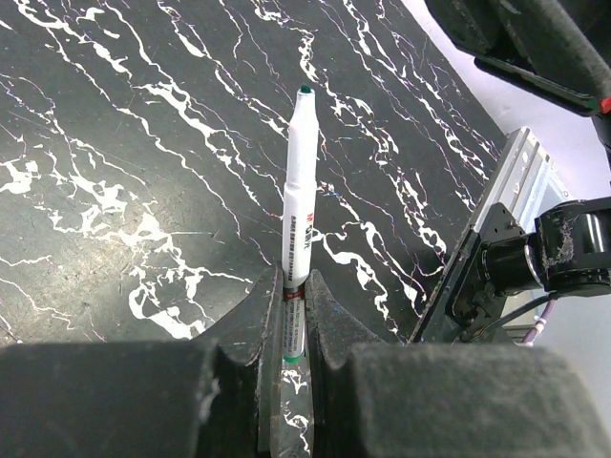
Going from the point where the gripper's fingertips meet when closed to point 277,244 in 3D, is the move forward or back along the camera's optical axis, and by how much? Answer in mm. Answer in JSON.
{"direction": "forward", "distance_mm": 170}

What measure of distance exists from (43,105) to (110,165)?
2.30 inches

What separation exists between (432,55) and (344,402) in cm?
58.4

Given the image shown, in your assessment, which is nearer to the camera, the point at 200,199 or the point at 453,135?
the point at 200,199

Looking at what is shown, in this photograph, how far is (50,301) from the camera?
228mm

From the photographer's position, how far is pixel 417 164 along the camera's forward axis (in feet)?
1.460

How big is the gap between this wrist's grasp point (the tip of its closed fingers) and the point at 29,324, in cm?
17.7

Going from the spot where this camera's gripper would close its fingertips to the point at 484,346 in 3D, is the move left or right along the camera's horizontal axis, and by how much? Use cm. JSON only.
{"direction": "right", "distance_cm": 1.9}

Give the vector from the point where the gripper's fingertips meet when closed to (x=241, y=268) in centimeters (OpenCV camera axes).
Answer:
(-4.4, 1.1, 14.8)

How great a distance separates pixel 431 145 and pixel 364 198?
0.491 feet

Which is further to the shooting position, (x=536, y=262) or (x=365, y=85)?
(x=365, y=85)

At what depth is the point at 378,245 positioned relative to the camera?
0.378 meters

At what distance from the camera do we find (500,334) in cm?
44.3

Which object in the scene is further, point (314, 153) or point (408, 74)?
point (408, 74)

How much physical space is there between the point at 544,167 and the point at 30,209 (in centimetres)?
68.3

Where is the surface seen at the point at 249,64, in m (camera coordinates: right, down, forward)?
(-0.047, -0.160, 0.359)

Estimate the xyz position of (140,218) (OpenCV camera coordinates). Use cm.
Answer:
(-11.4, -1.0, 26.9)

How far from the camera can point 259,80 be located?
358 mm

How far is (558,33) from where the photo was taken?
3.37 inches

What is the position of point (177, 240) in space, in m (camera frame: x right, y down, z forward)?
(-0.090, 0.007, 0.278)

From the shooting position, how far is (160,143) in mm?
292

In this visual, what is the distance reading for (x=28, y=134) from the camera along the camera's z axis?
24.7cm

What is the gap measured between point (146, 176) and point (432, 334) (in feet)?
1.013

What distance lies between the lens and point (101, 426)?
3.0cm

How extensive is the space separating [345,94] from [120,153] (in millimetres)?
249

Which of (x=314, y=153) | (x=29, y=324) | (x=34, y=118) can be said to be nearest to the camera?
(x=314, y=153)

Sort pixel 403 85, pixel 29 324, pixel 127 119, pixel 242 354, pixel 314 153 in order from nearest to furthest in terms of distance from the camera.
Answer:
pixel 242 354 → pixel 314 153 → pixel 29 324 → pixel 127 119 → pixel 403 85
